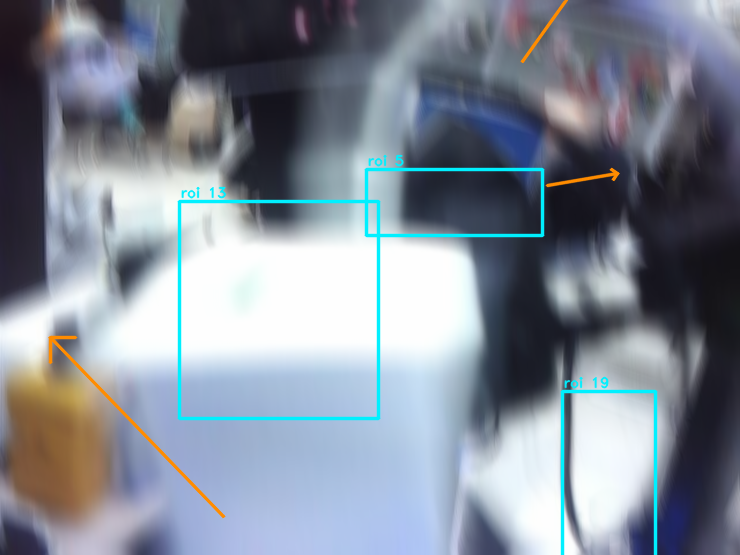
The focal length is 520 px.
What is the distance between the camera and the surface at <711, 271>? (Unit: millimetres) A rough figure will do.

The camera is 305 millimetres from the surface at <711, 271>.

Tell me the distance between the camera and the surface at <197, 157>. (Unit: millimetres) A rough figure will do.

It's about 4081 millimetres away.

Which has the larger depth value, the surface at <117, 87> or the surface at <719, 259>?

I think the surface at <117, 87>.

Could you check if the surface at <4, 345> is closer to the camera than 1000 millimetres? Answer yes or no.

yes

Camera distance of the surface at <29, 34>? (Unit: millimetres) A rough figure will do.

401 millimetres or so.

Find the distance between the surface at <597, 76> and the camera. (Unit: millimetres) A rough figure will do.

Its depth is about 4243 millimetres.

